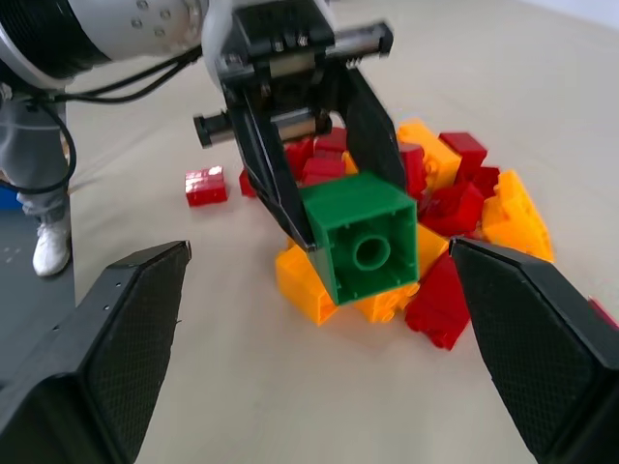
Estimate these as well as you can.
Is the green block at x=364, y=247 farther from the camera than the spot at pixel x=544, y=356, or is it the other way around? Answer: The green block at x=364, y=247
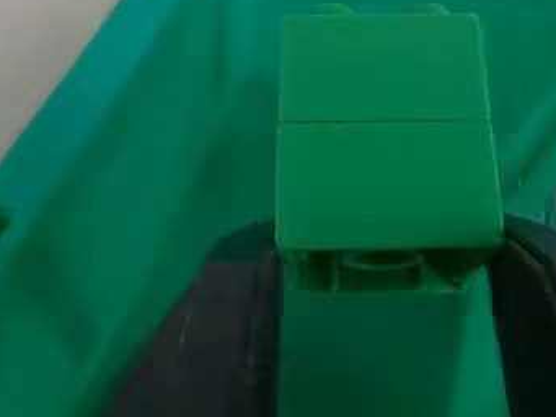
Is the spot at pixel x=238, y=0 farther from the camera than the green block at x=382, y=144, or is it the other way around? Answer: The spot at pixel x=238, y=0
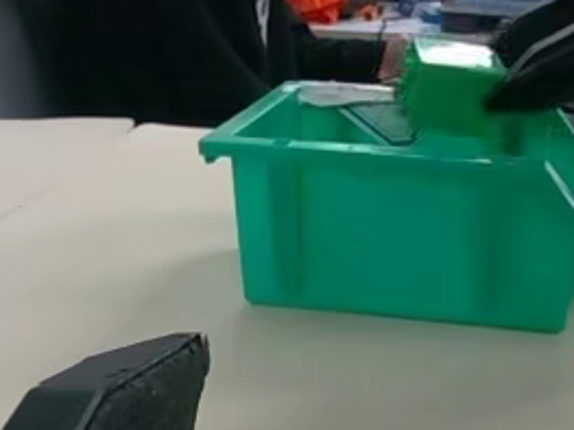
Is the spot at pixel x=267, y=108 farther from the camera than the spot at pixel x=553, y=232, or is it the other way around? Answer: The spot at pixel x=267, y=108
